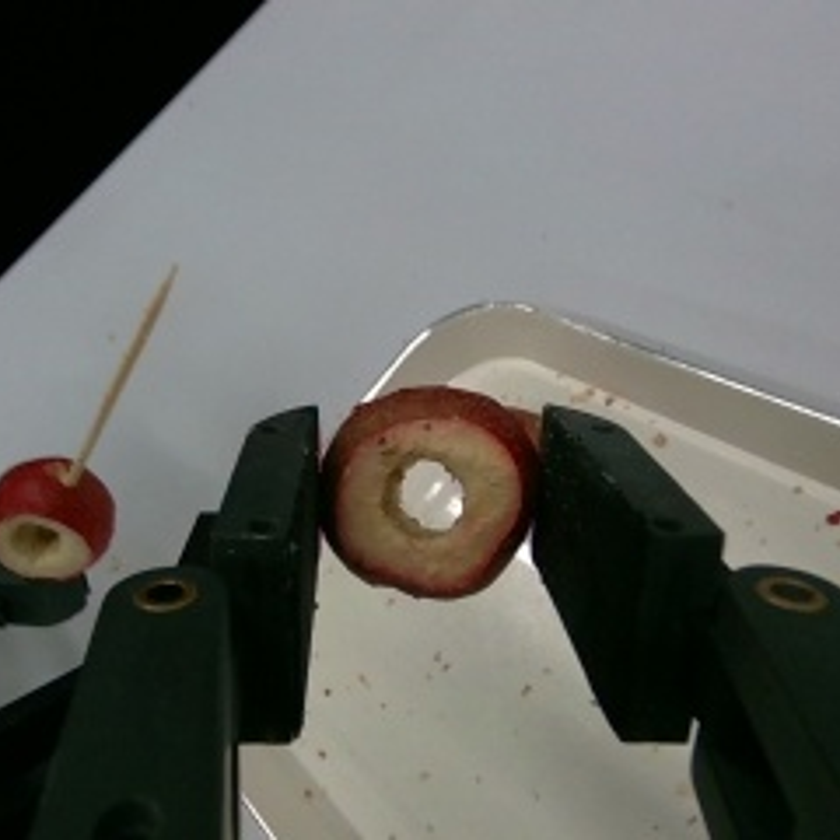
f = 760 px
<question>In this image, is the round fruit slice at <432, 428> narrower than 4.4 cm? Return a boolean.</question>
<answer>True</answer>
<question>If you stretched a string from the white tray at <460, 743> straight to the round fruit slice at <432, 428>, how long would it be? No need to be exact.</question>
<answer>12 cm</answer>
